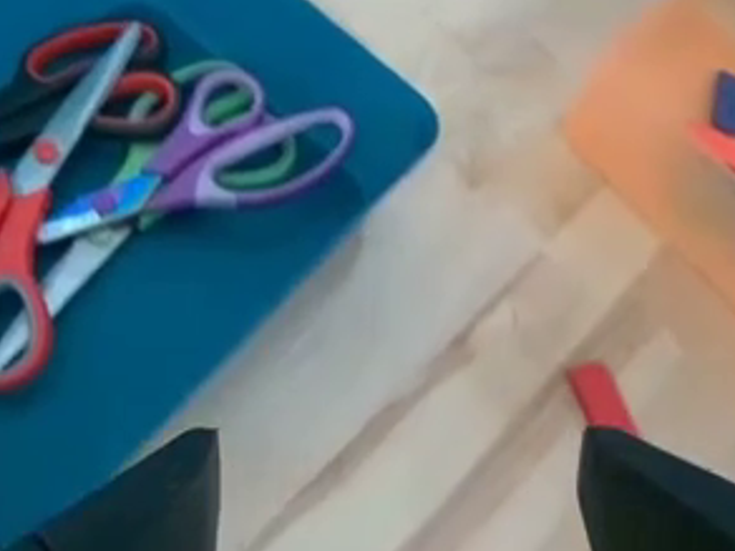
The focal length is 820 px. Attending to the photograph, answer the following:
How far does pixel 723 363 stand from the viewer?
0.44 m

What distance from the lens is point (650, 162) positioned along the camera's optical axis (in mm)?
485

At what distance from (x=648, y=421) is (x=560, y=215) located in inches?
4.66

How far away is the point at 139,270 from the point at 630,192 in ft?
0.91

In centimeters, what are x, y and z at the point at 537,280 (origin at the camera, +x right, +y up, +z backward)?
(8.8, -0.3, -42.8)

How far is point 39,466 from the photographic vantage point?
1.036 ft

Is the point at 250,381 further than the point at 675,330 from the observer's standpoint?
No

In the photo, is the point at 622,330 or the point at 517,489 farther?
the point at 622,330

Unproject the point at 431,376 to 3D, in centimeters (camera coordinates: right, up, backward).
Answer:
(3.0, -4.8, -38.8)

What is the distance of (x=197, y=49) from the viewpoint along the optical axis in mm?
413

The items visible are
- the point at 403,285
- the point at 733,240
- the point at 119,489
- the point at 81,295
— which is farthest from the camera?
the point at 733,240

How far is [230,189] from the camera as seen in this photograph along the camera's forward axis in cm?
37.5

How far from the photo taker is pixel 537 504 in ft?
1.24

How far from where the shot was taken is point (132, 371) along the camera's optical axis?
0.34 m

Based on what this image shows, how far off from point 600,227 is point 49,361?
0.965 ft

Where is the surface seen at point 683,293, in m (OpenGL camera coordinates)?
(0.173, -0.010, -0.454)

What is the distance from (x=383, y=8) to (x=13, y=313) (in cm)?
26.7

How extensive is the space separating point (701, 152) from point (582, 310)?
136 mm

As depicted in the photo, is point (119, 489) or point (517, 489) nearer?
point (119, 489)

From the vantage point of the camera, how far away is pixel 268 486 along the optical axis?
13.50 inches

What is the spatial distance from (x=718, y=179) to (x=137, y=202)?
336 mm

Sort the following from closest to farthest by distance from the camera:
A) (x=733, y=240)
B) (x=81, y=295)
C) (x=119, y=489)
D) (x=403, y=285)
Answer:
(x=119, y=489)
(x=81, y=295)
(x=403, y=285)
(x=733, y=240)

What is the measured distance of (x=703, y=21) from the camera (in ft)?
1.80
